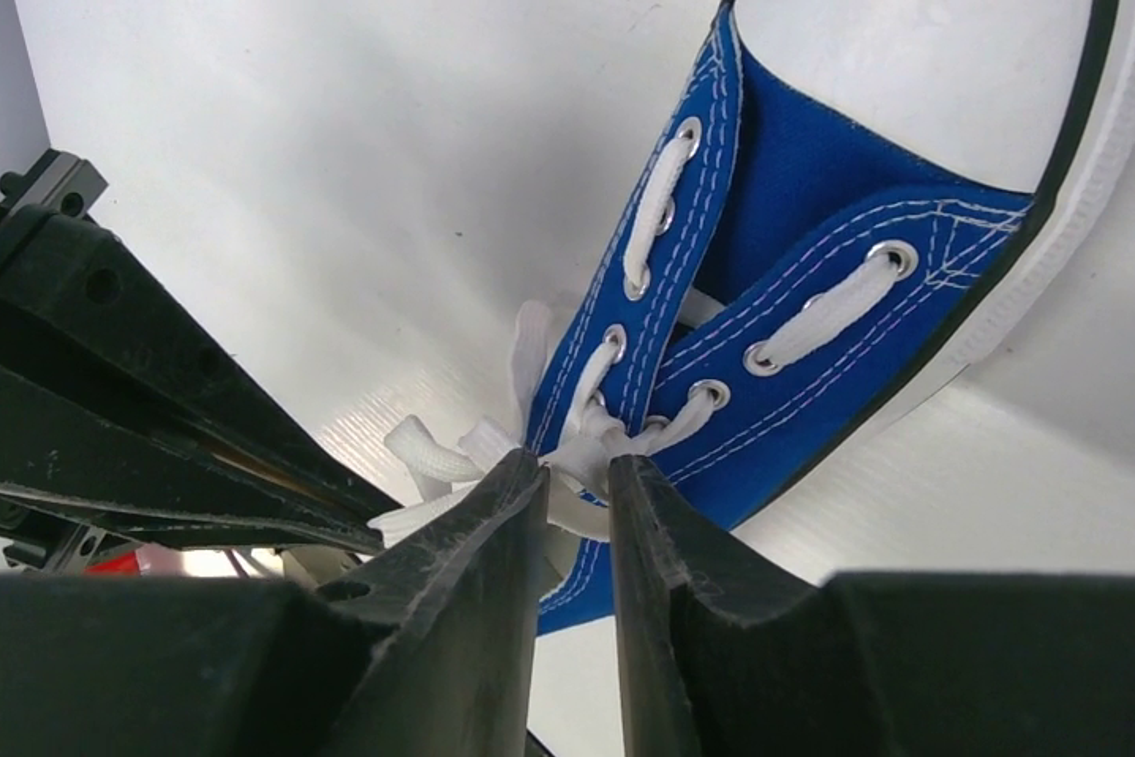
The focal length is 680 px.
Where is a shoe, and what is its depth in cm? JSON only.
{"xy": [870, 196], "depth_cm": 13.1}
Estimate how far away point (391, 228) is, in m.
0.300
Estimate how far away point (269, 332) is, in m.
0.417
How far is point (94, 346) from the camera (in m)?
0.143
